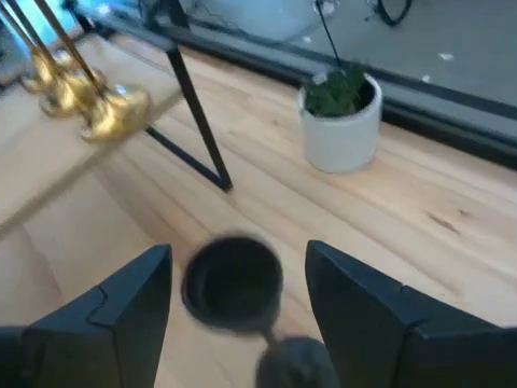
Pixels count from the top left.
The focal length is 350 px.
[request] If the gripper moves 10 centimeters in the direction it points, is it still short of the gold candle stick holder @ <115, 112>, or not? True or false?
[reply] true
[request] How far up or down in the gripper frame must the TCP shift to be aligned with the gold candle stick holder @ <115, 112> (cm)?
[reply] To bring the jaws onto the gold candle stick holder @ <115, 112> vertically in the wrist view, the gripper should travel 2.1 centimeters up.
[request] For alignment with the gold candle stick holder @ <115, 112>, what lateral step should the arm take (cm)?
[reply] The off-center distance of the gold candle stick holder @ <115, 112> from the gripper centerline is 8.5 centimeters to the left.
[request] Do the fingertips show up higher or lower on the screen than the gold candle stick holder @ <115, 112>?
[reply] In the photo, the fingertips appear lower than the gold candle stick holder @ <115, 112>.
